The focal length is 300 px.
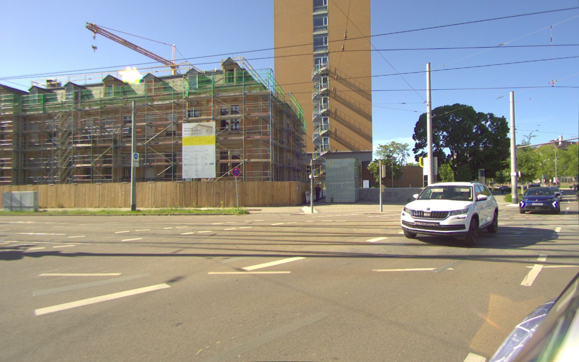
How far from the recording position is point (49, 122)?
3496 centimetres

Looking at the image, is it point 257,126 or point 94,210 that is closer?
point 94,210

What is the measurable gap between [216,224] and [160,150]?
21.5 meters

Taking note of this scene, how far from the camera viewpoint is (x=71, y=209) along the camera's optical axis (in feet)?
68.6

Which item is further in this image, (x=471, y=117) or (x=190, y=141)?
(x=471, y=117)

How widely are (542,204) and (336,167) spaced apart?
15.6 meters

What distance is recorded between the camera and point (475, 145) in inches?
2907

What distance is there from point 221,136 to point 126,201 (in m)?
9.93

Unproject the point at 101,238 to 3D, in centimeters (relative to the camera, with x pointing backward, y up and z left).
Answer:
(-958, -186, 588)

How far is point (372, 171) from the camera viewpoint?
56.2m

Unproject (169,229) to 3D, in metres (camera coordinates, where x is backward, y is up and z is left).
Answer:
(-11.12, -1.87, 4.31)

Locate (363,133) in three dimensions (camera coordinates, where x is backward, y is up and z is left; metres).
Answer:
(-52.95, 7.45, -13.80)

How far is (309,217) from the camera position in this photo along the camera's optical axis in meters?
15.9

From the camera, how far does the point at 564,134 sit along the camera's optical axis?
27794mm

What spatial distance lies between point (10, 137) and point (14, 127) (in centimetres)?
126

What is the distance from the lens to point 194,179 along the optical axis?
95.1ft

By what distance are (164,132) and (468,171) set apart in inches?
2034

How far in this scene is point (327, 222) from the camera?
41.3ft

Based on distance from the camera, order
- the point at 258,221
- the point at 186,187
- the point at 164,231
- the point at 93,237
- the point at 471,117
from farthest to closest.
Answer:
the point at 471,117, the point at 186,187, the point at 258,221, the point at 164,231, the point at 93,237

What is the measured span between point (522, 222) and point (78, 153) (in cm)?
3946

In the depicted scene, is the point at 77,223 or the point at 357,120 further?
the point at 357,120

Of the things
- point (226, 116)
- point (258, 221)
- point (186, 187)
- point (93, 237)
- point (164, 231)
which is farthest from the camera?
point (226, 116)

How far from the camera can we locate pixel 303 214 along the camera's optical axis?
17.8 m
